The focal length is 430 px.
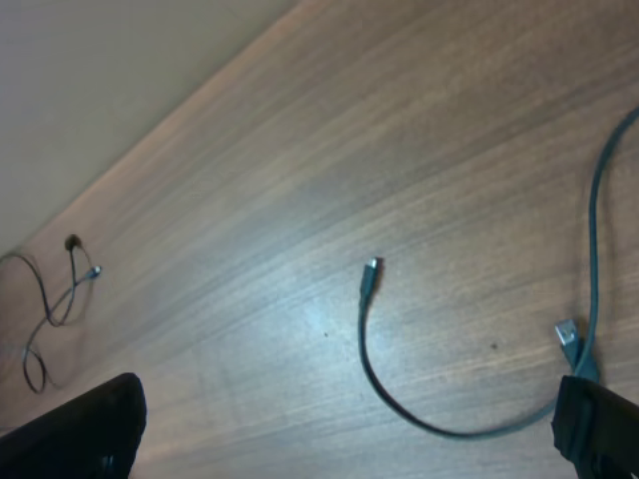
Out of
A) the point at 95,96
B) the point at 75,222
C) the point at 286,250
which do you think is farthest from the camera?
the point at 75,222

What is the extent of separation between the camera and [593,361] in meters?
0.252

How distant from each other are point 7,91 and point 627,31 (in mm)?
550

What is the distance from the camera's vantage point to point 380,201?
0.356 metres

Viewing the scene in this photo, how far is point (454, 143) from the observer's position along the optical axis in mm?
321

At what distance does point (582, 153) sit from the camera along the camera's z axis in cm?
26.7

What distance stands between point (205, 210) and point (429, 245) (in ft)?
0.873

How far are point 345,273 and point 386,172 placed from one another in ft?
0.302

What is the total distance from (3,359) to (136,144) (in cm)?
47.3

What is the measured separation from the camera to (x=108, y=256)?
599 mm

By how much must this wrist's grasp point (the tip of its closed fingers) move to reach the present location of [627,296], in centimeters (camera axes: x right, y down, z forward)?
(17.9, 0.0, 15.0)

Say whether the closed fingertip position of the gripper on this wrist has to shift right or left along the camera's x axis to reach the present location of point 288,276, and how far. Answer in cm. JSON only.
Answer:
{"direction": "left", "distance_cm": 3.6}

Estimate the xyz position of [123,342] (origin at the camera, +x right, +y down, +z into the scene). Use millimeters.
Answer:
(-243, 129, 560)

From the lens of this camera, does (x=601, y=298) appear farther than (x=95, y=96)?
No

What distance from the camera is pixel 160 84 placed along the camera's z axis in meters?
0.501

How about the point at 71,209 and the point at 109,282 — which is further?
the point at 71,209

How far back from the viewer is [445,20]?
0.334 m

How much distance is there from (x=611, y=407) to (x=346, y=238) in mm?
302

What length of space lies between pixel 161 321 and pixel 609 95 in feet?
1.595

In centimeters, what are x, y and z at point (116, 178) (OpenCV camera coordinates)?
(-27.1, -8.2, 60.4)

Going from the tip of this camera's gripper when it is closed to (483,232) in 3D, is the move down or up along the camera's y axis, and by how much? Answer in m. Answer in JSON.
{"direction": "up", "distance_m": 0.040}

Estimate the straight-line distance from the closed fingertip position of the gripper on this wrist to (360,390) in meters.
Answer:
0.273

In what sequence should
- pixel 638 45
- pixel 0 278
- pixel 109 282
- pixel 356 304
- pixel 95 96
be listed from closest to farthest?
pixel 638 45 → pixel 356 304 → pixel 95 96 → pixel 109 282 → pixel 0 278

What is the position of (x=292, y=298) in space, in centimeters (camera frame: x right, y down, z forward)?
(-2.4, 5.5, 40.3)

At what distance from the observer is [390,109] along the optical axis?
0.357 m

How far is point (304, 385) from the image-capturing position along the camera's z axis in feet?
1.264

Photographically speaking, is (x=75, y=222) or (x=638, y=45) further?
(x=75, y=222)
